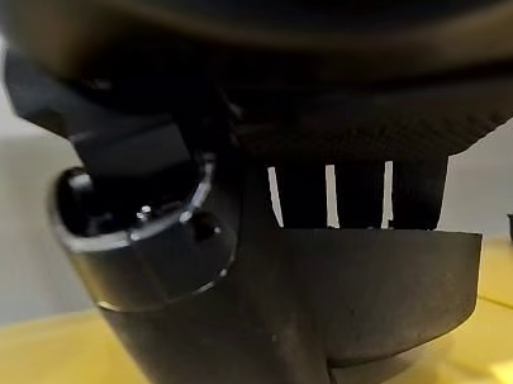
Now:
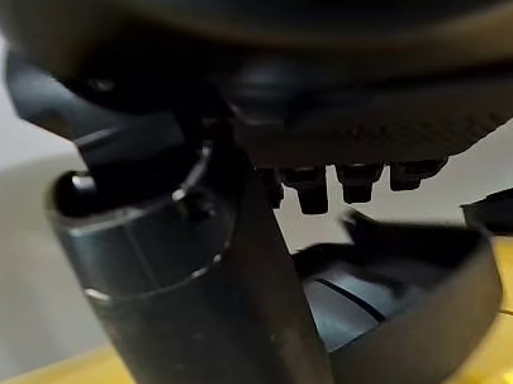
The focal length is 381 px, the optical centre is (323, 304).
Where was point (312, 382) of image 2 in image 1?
on the gripper
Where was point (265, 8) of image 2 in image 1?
on the gripper
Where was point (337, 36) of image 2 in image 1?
on the gripper
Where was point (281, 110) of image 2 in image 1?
on the gripper
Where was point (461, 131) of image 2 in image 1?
on the gripper
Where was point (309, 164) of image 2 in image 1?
on the gripper
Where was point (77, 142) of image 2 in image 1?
on the gripper
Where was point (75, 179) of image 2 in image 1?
on the gripper
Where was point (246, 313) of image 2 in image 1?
on the gripper
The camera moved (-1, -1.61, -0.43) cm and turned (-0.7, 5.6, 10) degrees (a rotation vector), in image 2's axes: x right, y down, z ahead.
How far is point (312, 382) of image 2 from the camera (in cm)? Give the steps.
Same point in image 1: it moves with the camera, so can't triangulate
Depth by eye ≈ 7.0 cm
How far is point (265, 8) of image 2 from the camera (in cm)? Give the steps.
Same point in image 1: it moves with the camera, so can't triangulate
Depth by eye ≈ 4.2 cm
